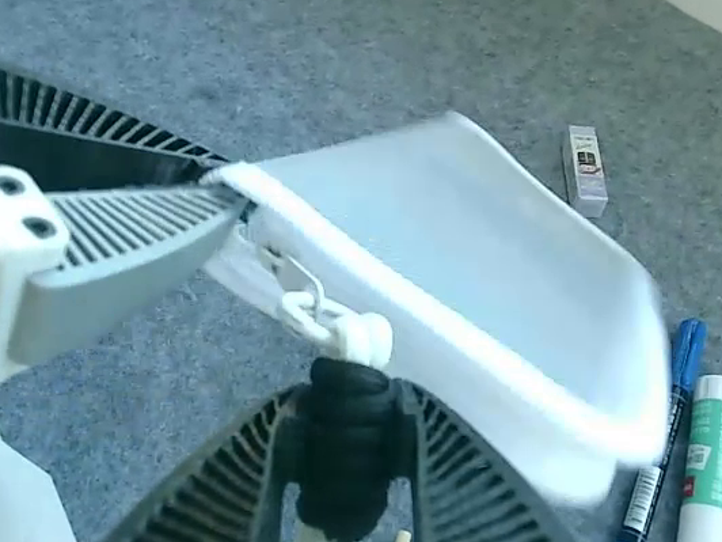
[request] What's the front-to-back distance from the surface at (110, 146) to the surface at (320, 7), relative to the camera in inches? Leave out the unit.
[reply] 11.7
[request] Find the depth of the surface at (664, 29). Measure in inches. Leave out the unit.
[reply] 17.7
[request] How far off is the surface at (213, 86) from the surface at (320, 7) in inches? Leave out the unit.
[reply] 4.6
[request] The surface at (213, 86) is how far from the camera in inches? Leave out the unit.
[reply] 16.0
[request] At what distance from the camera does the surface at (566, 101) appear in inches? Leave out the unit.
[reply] 15.6
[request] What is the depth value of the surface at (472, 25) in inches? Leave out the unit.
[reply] 17.7
